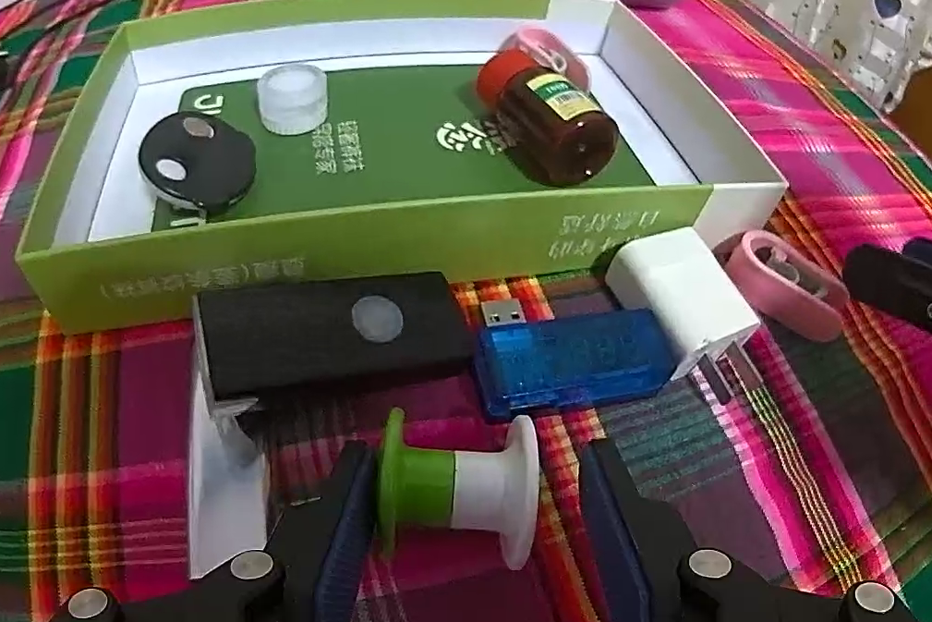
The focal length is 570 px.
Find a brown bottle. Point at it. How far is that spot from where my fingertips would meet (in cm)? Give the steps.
Where the fingertips would meet: pixel (475, 456), depth ≈ 13.1 cm
Brown bottle: pixel (557, 124), depth ≈ 18.2 cm
Forward = object depth − fingertip depth = 18.2 − 13.1 = 5.1 cm
Right of the fingertips ≈ 2.7 cm
Down from the fingertips ≈ -9.6 cm
Total distance = √(forward² + right² + down²) = √(5.1² + 2.7² + (-9.6)²) = 11.2 cm
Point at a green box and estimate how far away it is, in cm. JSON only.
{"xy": [95, 258], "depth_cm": 12.1}
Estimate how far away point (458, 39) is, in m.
0.250
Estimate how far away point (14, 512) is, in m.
0.106
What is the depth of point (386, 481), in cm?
10.3
